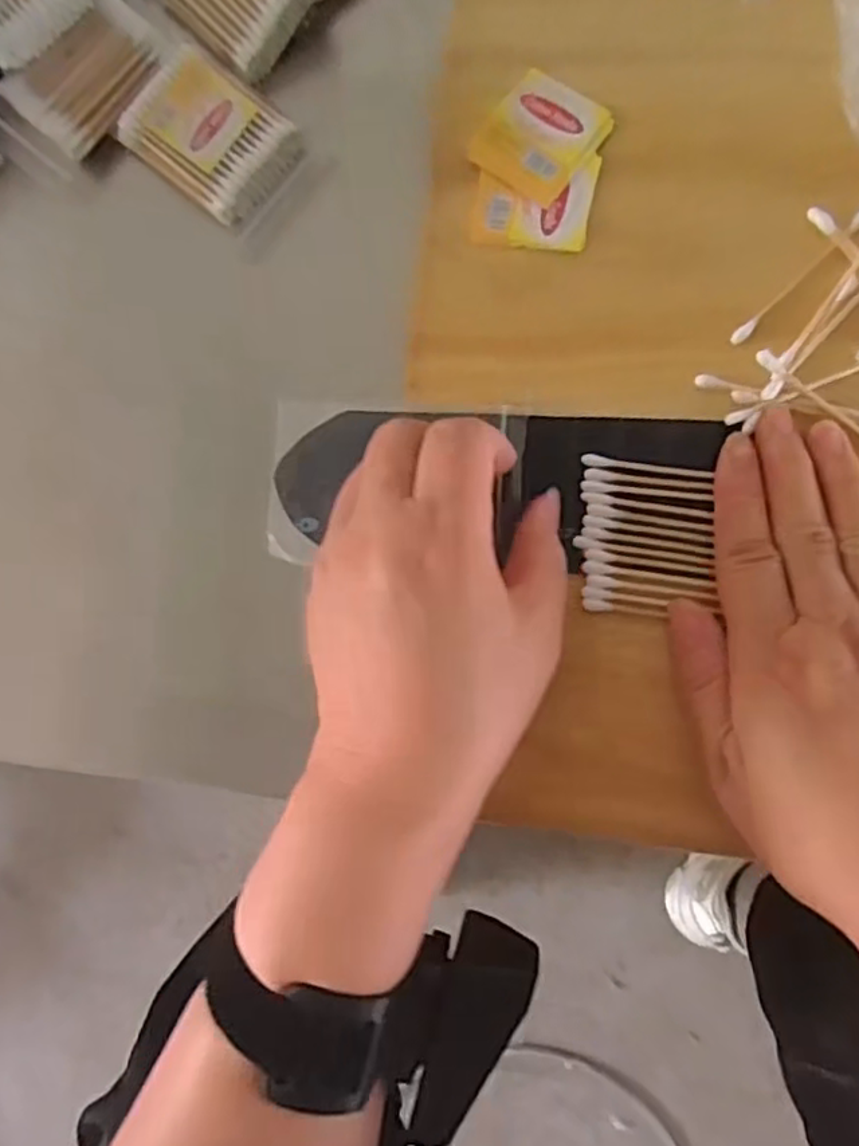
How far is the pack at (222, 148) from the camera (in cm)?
38.1
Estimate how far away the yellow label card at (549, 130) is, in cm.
31.2
